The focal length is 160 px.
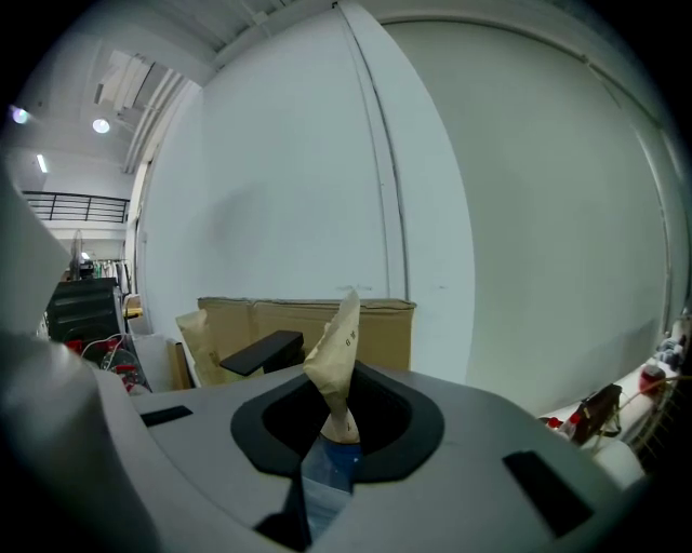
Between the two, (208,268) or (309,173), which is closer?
(309,173)

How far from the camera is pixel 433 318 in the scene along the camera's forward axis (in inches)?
7.98

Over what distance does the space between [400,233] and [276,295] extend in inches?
10.27

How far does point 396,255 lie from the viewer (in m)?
0.232

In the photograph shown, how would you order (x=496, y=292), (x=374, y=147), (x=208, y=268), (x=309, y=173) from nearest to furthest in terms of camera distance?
(x=496, y=292) → (x=374, y=147) → (x=309, y=173) → (x=208, y=268)

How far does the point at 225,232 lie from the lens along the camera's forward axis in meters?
0.377

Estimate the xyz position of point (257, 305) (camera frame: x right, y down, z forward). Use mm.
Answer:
(-175, 58, 300)

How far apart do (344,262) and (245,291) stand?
25.2cm

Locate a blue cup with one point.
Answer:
(330, 468)

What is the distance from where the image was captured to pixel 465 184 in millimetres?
187

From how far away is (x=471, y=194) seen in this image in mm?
188

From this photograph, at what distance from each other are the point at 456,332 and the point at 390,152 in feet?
0.959

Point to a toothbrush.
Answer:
[337, 362]

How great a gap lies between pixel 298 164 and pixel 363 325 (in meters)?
0.338

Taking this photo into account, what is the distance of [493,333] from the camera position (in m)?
0.185

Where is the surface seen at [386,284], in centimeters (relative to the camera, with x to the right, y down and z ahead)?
(6.3, 1.4, 24.7)

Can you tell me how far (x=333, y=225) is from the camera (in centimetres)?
27.5

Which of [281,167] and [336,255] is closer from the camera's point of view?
[336,255]

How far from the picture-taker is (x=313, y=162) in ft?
0.945
